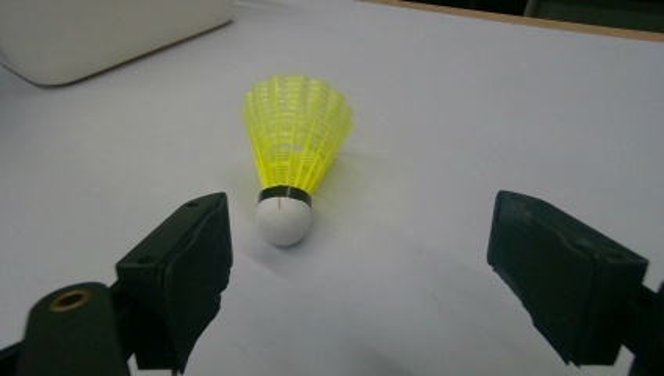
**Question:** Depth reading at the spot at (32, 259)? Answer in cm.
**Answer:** Around 17.3 cm.

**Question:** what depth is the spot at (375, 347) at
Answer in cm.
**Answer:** Around 13.3 cm.

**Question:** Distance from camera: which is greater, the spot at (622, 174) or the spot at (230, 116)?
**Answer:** The spot at (230, 116).

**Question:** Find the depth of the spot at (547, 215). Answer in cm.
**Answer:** Around 7.9 cm.

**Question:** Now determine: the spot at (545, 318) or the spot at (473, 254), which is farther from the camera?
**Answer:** The spot at (473, 254).

